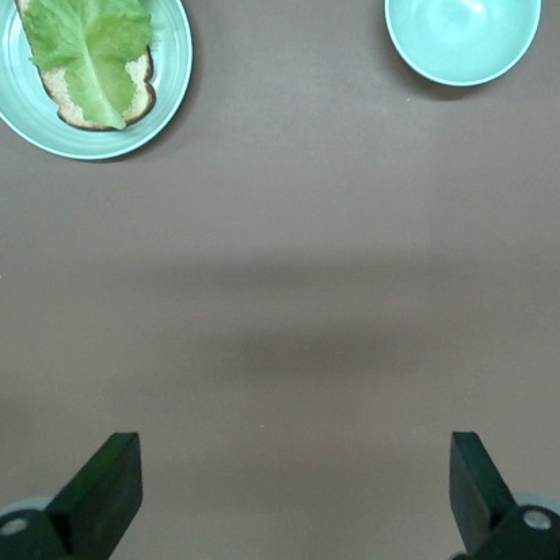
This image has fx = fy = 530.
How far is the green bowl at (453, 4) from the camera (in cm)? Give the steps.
Physical size ≈ 13.4 cm
Edges: (385, 4), (540, 4)
Size in pixels = 540 - 385 = 155 px
Distance = focal length * physical size / size in pixels = 530 * 13.4 / 155 = 45.8 cm
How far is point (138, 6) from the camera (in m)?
0.47
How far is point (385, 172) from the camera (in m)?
0.52
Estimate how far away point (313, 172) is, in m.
0.52
